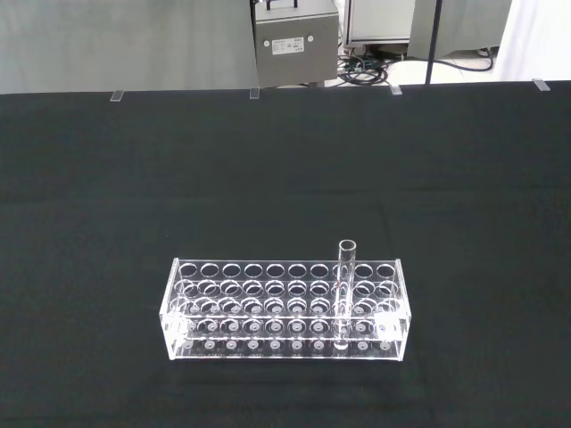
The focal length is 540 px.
**So how far away from us is the tube at (345, 291) in this picture, in cm? Roughly is fine.**
55 centimeters

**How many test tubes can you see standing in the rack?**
One.

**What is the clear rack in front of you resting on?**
A black cloth-covered surface.

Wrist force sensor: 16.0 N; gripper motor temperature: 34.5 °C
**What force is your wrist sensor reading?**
16.0 N.

**Which one is closer up, the surface at (134, 41) or the surface at (335, 370)?**
the surface at (335, 370)

**Please tell me the depth of the rack at (283, 311) as seen from the camera. Measure in cm. Roughly is fine.**
57 centimeters

**What's the camera's distance to the surface at (245, 325), in cm? Roughly is fine.**
58 centimeters

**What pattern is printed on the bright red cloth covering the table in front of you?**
The cloth is black and plain.

